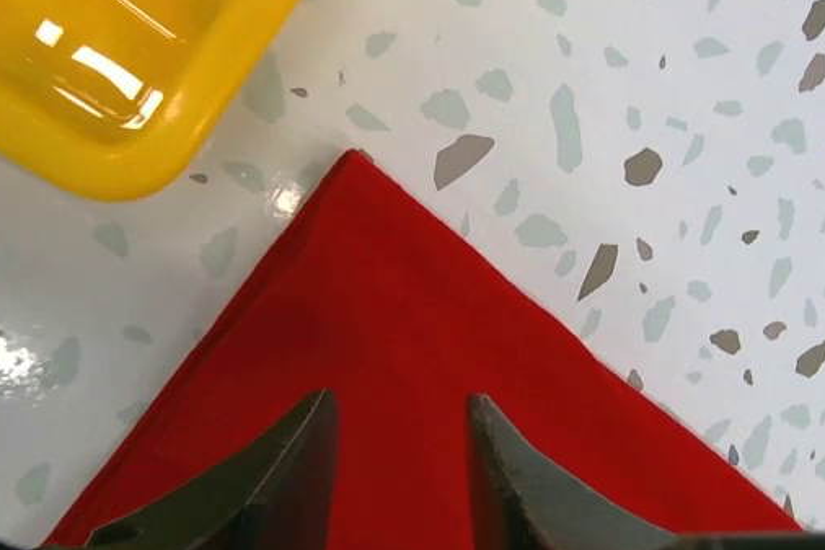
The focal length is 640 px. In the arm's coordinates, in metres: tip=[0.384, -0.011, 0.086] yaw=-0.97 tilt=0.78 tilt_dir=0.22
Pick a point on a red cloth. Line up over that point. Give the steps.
Red cloth: pixel (370, 304)
Spot straight below the gripper: (332, 346)
Error right in the image: about 0.013 m
Error up in the image: about 0.014 m
Image right, in the arm's axes = (cos(yaw), sin(yaw)) = (cos(-0.97), sin(-0.97)) = (0.565, -0.825)
Image up, in the arm's axes = (-sin(yaw), cos(yaw)) = (0.825, 0.565)
Move = error right * image right + error up * image up = 0.013 * (0.565, -0.825) + 0.014 * (0.825, 0.565) = (0.019, -0.003) m
Goal = tip + move = (0.384, -0.011) + (0.019, -0.003) = (0.403, -0.014) m
Length of the move = sqrt(0.019^2 + (-0.003)^2) = 0.019 m
Lined up already (within 0.02 m)? 0.019 < 0.02, so yes
